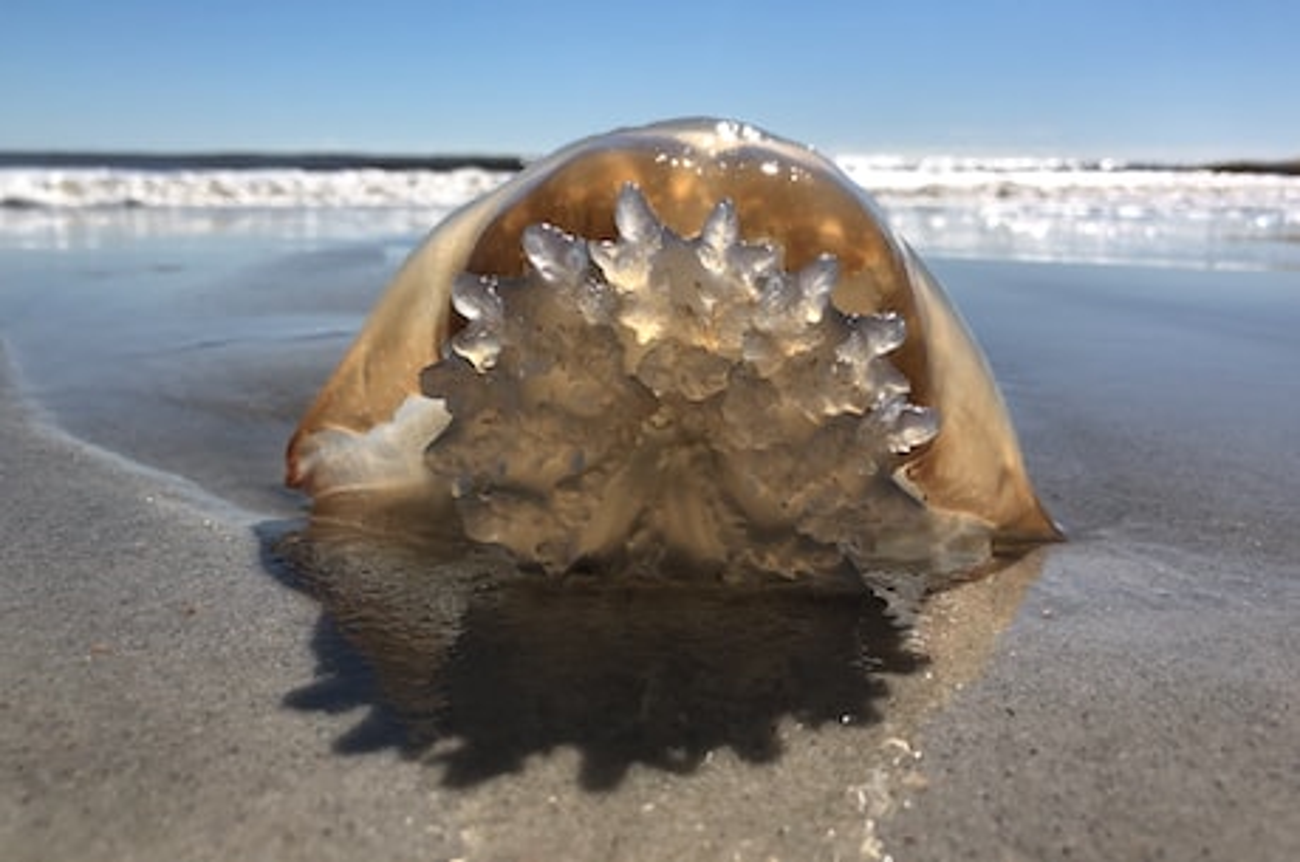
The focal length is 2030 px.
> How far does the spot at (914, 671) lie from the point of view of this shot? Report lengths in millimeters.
About 505 mm.
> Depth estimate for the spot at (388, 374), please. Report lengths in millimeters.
About 634 mm from the camera.
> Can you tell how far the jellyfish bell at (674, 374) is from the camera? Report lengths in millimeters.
About 477 mm.
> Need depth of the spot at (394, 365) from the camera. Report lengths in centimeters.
The spot at (394, 365) sits about 63 cm away.
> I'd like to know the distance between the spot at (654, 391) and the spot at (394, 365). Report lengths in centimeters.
Roughly 17 cm in a straight line.
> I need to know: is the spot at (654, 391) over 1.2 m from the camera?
no
